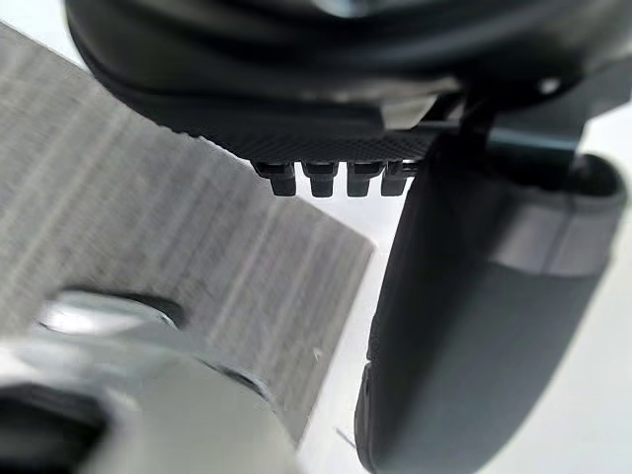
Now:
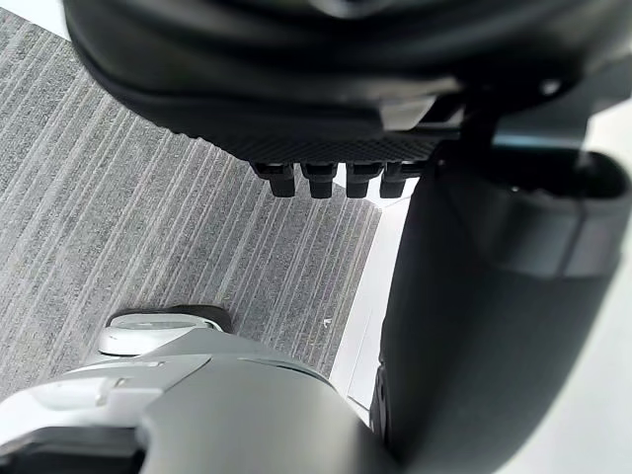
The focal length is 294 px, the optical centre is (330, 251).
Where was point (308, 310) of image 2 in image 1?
[300, 342]
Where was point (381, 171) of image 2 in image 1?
on the gripper
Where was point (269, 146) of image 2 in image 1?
on the gripper
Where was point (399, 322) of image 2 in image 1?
on the gripper
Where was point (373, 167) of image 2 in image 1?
on the gripper
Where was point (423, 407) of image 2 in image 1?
on the gripper
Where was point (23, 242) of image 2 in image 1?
[19, 275]
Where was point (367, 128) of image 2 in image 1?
on the gripper
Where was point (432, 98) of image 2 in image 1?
on the gripper
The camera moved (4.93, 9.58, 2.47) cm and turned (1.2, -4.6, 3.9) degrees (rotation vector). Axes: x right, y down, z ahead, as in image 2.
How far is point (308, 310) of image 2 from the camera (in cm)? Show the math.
In image 1: (300, 342)
Lens distortion: small
Without the rotation = (300, 342) rotated by (-1.2, 4.6, -3.9) degrees = (330, 349)
Parallax in y = 349 - 310 = 39 px
Pixels from centre = 349 - 251 = 98 px
Depth = (focal length * move down - pixels from centre * move ahead) / parallax = (294 * 9.58 - 98 * 2.47) / 39 = (2816.52 - 242.06) / 39 = 2574.46 / 39 = 66.0 cm
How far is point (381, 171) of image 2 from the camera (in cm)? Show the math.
In image 1: it moves with the camera, so can't triangulate
Estimated depth ~ 12.6 cm
